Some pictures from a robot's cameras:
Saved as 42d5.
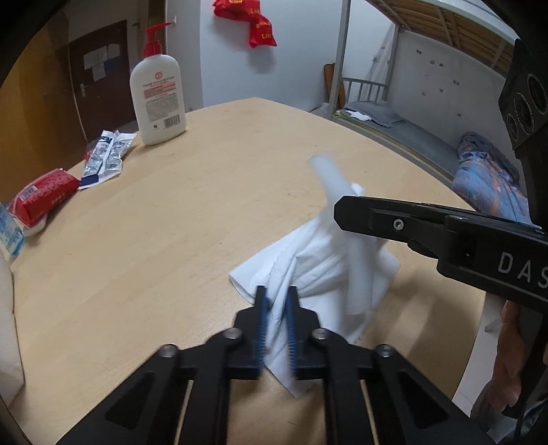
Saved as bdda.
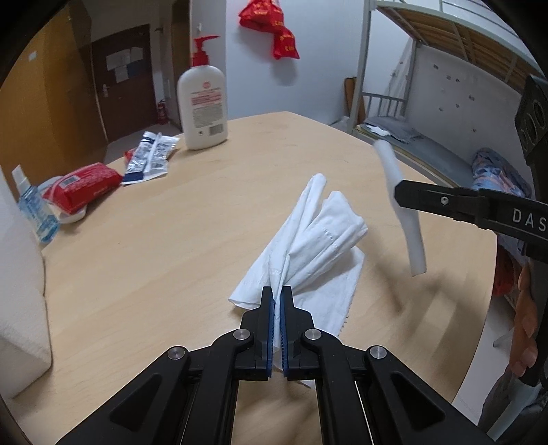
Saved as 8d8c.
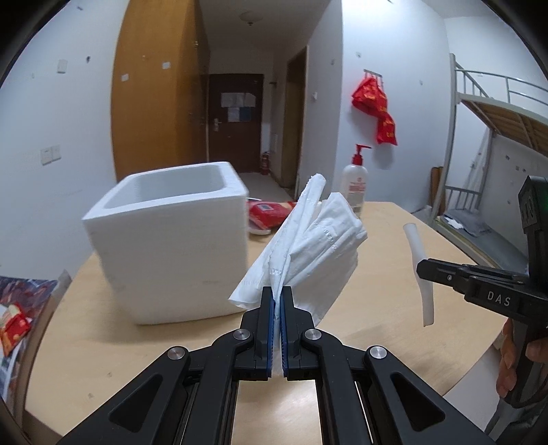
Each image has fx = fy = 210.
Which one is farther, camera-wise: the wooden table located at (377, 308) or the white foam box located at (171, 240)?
I'd go with the wooden table.
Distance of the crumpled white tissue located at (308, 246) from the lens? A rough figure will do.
About 13cm.
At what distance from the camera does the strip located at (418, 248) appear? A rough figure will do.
It's 18cm away.
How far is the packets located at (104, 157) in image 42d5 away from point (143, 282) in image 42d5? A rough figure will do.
About 24cm, straight-line.
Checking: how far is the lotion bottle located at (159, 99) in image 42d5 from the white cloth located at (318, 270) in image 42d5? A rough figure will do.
~31cm
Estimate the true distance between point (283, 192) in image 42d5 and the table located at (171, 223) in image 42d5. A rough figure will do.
Straight line: 11cm.
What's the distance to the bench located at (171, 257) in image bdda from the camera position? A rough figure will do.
About 17cm from the camera.
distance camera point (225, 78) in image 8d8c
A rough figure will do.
I'd say 304cm.
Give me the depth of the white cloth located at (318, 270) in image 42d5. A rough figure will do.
Roughly 13cm from the viewpoint.
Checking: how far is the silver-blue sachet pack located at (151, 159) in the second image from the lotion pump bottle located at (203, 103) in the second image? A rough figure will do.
approx 12cm
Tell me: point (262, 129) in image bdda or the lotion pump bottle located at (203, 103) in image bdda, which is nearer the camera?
That's the lotion pump bottle located at (203, 103) in image bdda.
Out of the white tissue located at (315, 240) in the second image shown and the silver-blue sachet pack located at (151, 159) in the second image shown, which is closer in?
the white tissue
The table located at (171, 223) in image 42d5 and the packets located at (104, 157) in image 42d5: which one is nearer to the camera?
The table is closer to the camera.
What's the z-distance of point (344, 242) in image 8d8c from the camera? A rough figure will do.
Close to 14cm.
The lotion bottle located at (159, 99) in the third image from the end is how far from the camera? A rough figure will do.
Maybe 22cm.
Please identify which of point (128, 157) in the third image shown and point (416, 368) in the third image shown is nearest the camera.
Point (416, 368) in the third image shown is closer.
